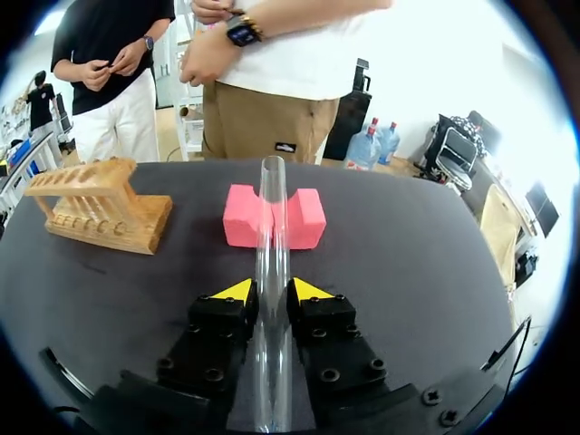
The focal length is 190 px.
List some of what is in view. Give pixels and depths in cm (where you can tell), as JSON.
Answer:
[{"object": "clear glass test tube", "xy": [273, 227]}, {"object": "pink foam block", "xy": [308, 218], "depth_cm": 15.4}]

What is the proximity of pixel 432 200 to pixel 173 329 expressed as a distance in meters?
0.406

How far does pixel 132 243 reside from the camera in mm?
141

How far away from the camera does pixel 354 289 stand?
15.3 centimetres

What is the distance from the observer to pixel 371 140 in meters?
1.252

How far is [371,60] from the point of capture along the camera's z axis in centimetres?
115.2

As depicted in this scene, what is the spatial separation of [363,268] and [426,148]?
7.889 ft

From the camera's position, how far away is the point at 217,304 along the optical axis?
0.074 m

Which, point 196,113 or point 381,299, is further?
point 196,113

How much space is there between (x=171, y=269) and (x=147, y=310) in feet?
0.149

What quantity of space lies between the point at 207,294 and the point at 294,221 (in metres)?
0.093

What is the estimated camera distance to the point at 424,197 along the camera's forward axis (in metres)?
0.266

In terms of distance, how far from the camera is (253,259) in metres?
0.165

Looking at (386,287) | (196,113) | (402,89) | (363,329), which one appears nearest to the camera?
(363,329)

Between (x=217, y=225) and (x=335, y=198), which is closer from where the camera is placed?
(x=217, y=225)

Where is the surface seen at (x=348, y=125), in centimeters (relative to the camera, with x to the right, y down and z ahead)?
(59.3, -73.5, 144.2)

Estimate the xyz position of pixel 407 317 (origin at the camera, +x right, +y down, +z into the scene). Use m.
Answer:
(0.123, 0.101, 0.131)

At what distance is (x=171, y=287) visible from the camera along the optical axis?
0.442ft
